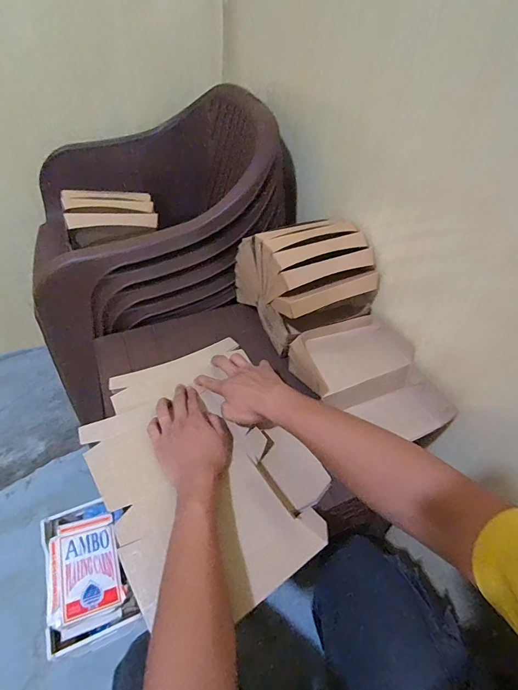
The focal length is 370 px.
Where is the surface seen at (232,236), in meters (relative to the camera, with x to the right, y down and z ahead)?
(-0.053, -0.221, 0.755)

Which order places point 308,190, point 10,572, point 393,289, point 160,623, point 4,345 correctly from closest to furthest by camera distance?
point 160,623
point 393,289
point 308,190
point 10,572
point 4,345

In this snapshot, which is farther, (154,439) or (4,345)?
(4,345)

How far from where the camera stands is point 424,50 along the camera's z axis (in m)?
0.487

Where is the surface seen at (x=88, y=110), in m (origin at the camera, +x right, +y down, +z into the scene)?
(-0.478, -0.658, 1.043)

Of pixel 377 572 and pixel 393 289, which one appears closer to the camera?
pixel 377 572

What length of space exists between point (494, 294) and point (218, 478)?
44.9cm

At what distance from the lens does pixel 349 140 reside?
659 millimetres

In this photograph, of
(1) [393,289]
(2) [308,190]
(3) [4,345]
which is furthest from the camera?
(3) [4,345]

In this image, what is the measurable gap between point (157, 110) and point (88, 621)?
52.18 inches

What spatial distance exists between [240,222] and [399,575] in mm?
663

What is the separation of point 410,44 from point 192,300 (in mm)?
555

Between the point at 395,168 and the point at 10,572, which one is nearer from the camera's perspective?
the point at 395,168

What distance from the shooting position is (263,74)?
0.857 metres

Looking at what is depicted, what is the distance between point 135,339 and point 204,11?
90.6 cm

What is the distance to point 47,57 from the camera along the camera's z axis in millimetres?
957

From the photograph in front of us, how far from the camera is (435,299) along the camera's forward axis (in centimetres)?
58.9

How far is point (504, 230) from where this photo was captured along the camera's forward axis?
461 mm

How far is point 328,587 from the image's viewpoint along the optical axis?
0.557 m

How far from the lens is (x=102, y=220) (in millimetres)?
777

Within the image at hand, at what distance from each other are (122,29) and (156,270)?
71.9cm

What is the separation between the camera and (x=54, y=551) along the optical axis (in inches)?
34.78

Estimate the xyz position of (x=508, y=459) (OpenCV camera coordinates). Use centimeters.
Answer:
(35.1, 16.2, 52.3)
